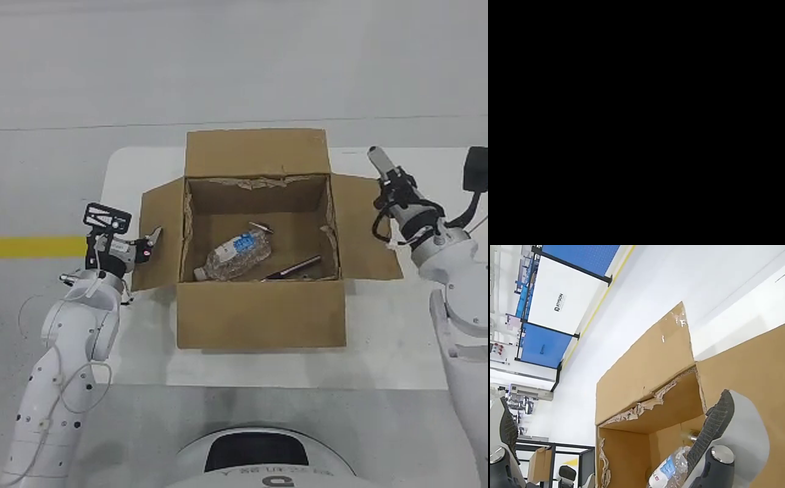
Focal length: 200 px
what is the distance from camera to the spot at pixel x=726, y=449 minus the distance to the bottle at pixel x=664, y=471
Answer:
-12.8 in
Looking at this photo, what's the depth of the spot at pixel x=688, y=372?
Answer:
11.1 in
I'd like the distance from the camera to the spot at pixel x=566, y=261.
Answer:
110.8 in
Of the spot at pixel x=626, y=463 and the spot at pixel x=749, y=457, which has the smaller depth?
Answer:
the spot at pixel x=749, y=457
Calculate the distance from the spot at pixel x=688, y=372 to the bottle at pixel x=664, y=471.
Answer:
9.5 in
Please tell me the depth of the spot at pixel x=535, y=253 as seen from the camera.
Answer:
106.5 in
